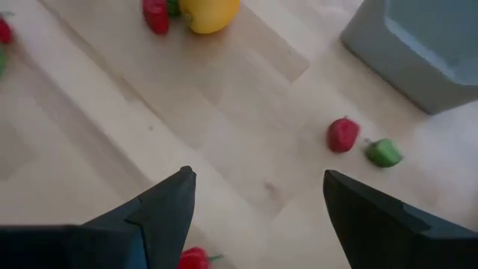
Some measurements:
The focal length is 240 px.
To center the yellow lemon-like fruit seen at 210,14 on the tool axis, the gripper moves 42 mm left and 85 mm up.
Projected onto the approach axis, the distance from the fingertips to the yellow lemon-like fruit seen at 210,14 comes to 178 mm.
